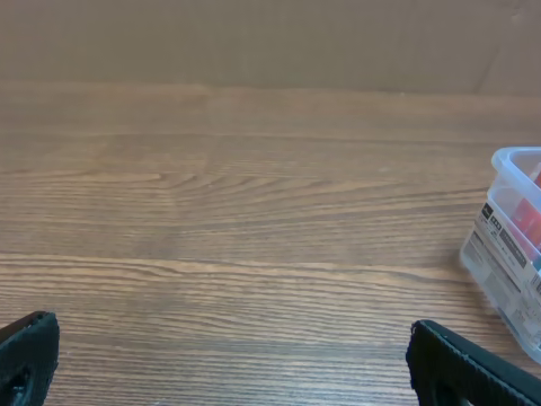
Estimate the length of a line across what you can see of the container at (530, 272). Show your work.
True span ≈ 14.3 cm
Edges: (525, 147), (525, 351)
Apparent span = 351 - 147 = 204 px
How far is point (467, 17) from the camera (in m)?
0.508
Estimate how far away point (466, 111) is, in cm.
53.3
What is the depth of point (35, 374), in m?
0.085
